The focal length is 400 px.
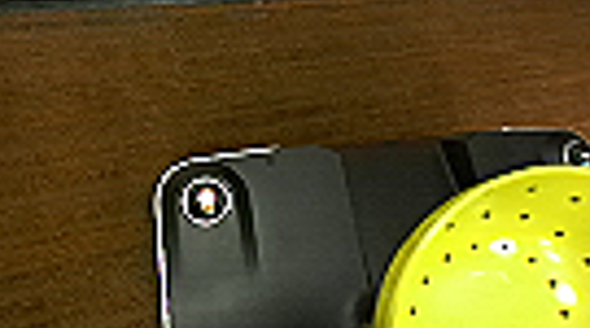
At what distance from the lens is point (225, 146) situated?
608 mm

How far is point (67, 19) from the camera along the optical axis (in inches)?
31.95

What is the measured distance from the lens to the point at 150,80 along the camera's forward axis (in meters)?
0.71

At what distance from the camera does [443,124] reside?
72.0 cm

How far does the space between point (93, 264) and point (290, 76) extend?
47.1 centimetres

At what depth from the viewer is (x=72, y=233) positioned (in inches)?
22.13

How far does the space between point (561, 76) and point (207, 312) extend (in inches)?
36.80

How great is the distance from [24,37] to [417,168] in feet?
2.45

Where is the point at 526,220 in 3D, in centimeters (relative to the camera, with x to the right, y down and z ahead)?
(9.0, 2.2, 15.1)

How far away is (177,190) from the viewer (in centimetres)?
45.8

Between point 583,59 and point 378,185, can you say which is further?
point 583,59

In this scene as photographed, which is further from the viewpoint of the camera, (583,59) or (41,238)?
(583,59)

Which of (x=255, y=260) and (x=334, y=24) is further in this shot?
(x=334, y=24)

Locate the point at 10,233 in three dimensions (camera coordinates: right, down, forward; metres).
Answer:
(-0.437, 0.108, 0.620)

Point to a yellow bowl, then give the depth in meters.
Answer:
(531, 264), 0.154 meters

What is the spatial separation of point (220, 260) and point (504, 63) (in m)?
0.77

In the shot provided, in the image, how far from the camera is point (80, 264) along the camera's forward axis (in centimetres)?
53.7

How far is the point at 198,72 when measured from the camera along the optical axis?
2.417 ft
